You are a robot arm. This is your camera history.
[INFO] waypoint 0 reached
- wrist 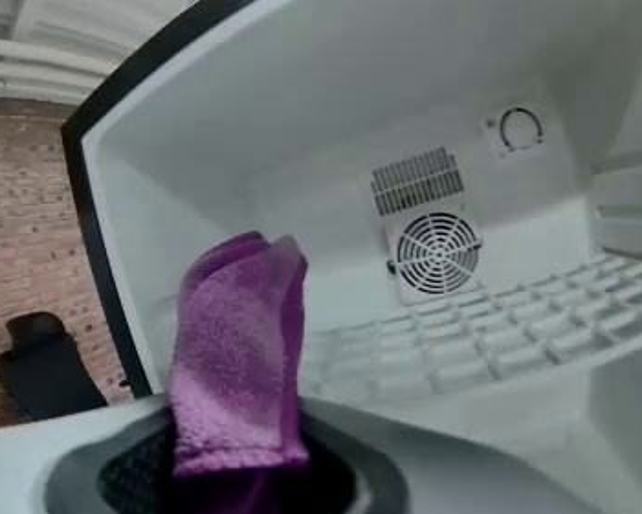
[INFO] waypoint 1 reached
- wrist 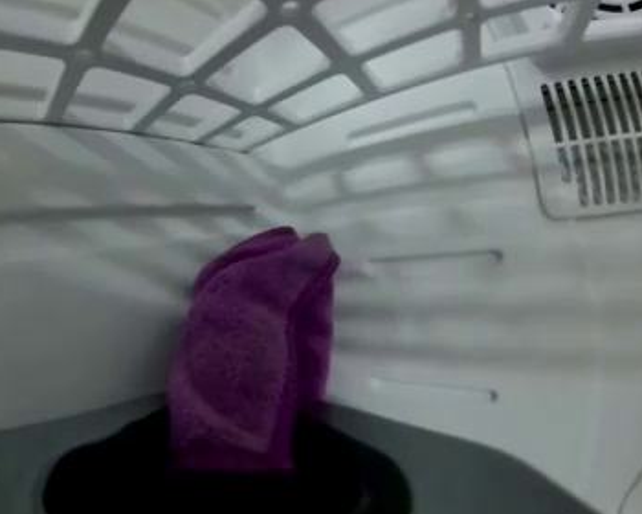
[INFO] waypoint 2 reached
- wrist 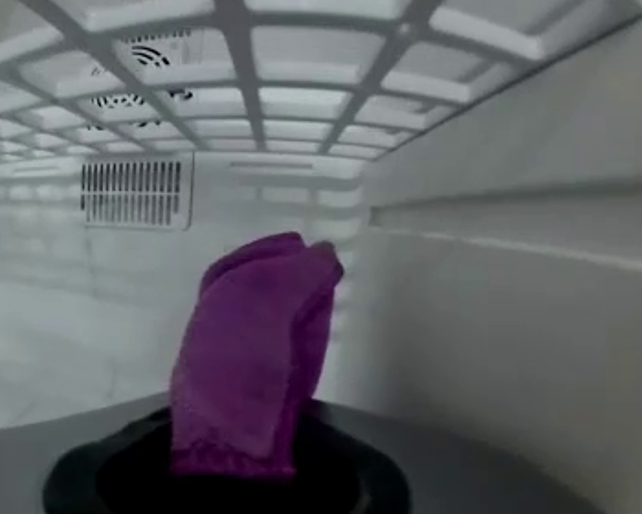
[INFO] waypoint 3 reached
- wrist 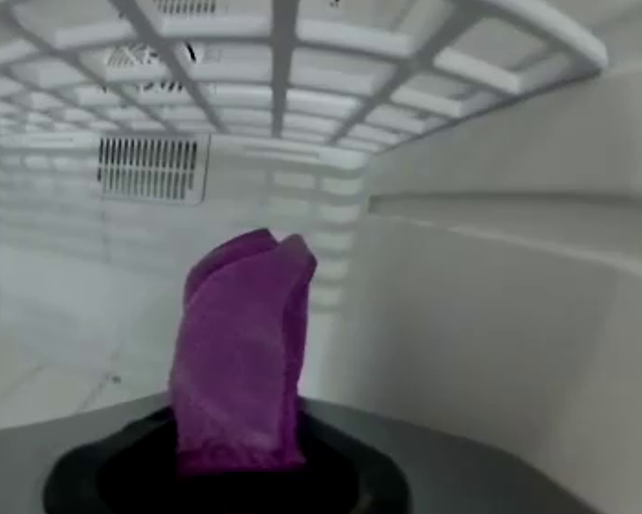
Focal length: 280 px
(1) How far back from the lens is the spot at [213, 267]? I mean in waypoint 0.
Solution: The depth is 9.9cm.
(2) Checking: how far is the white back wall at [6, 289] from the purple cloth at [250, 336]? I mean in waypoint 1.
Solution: Just about 7.4cm.
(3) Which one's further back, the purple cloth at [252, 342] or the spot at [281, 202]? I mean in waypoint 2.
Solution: The spot at [281, 202] is the more distant one.
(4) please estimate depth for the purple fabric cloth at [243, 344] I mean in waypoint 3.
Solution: About 8.2cm from the camera.
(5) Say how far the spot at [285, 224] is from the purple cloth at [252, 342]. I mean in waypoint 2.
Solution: ~11.0cm
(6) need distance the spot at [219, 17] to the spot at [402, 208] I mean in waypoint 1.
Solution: Approximately 14.8cm.
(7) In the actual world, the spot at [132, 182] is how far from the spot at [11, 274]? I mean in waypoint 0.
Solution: 147.4cm or so.
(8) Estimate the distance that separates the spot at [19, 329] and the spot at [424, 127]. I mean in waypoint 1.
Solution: Just about 15.9cm.
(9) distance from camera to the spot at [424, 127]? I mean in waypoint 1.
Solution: Close to 11.4cm.
